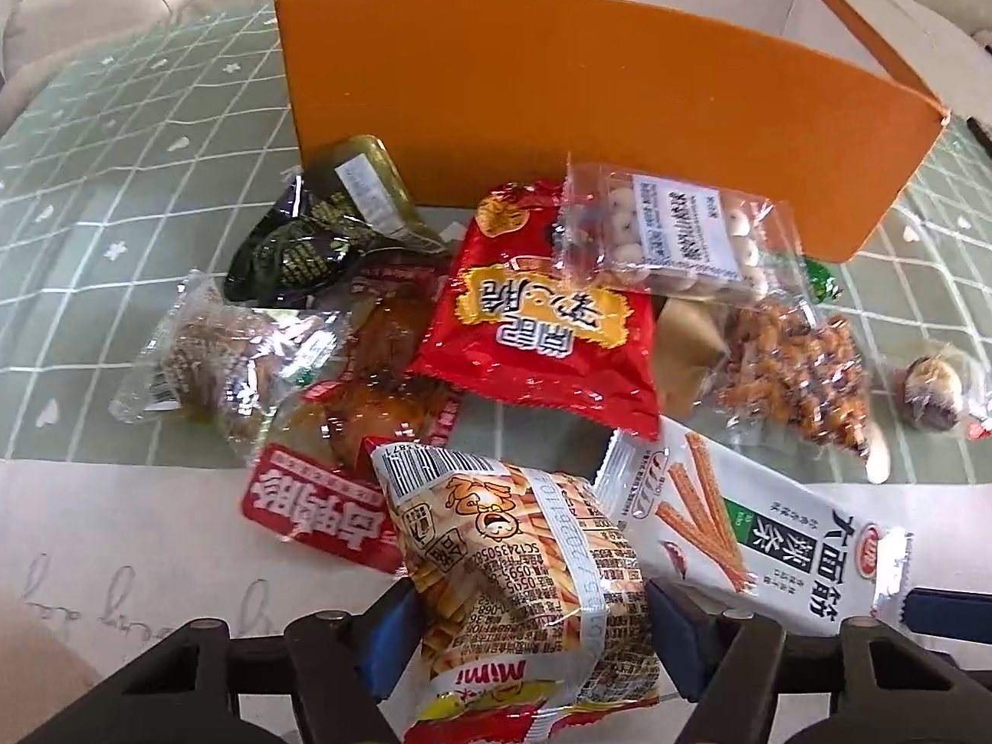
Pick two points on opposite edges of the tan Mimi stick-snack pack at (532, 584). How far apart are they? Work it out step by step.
Real size ≈ 5.2 cm
Opposite edges: (421, 597), (641, 573)
Apparent size = √((641 - 421)² + (597 - 573)²) = 221 px
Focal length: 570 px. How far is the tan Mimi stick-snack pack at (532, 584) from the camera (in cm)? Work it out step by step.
Depth = focal length × real size / apparent size = 570 × 5.2 / 221 = 13.4 cm
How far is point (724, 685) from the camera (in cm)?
7.6
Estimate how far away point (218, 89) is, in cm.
30.1
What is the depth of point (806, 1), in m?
0.277
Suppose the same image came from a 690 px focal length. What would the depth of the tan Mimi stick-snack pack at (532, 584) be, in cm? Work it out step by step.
Depth = focal length × real size / apparent size = 690 × 5.2 / 221 = 16.2 cm
